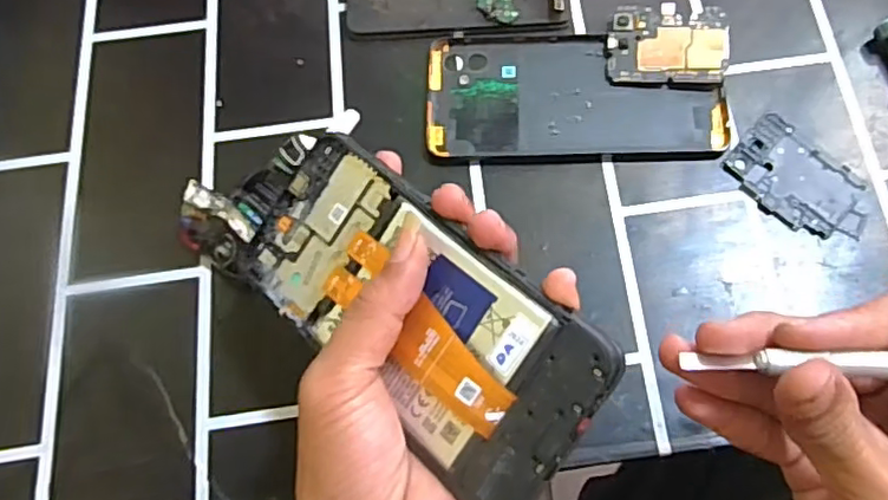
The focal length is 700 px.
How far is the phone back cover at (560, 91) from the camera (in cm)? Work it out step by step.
Endpoints: (425, 103), (724, 95)
True span ≈ 16.5 cm
Span in pixels = √((724 - 425)² + (103 - 95)²) = 299 px
Depth = focal length × true span / span in pixels = 700 × 16.5 / 299 = 38.6 cm
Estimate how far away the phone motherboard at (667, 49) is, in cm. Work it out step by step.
Endpoints: (604, 43), (730, 43)
True span ≈ 7.0 cm
Span in pixels = 730 - 604 = 126 px
Depth = focal length × true span / span in pixels = 700 × 7.0 / 126 = 38.9 cm
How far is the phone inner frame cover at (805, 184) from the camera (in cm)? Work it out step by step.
Endpoints: (739, 140), (862, 232)
True span ≈ 8.1 cm
Span in pixels = √((862 - 739)² + (232 - 140)²) = 154 px
Depth = focal length × true span / span in pixels = 700 × 8.1 / 154 = 36.8 cm
